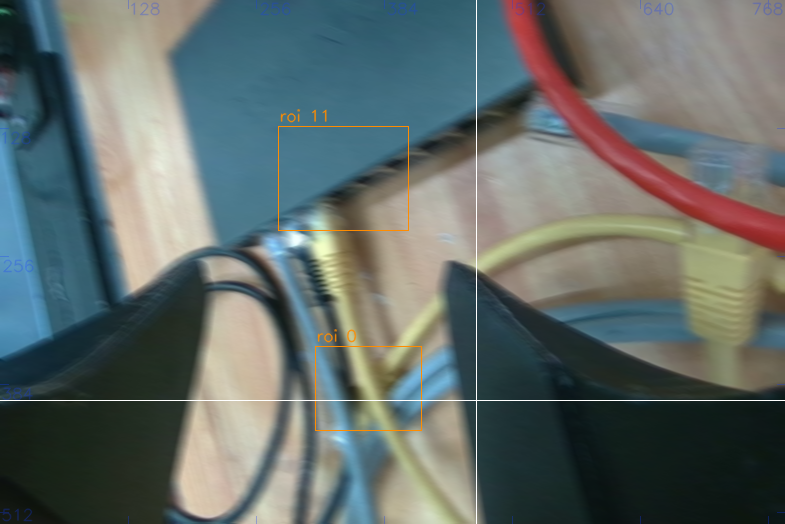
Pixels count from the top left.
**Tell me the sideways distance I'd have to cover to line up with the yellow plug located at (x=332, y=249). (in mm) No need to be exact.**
3 millimetres right

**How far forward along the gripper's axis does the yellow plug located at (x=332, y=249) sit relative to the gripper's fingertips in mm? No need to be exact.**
39 millimetres

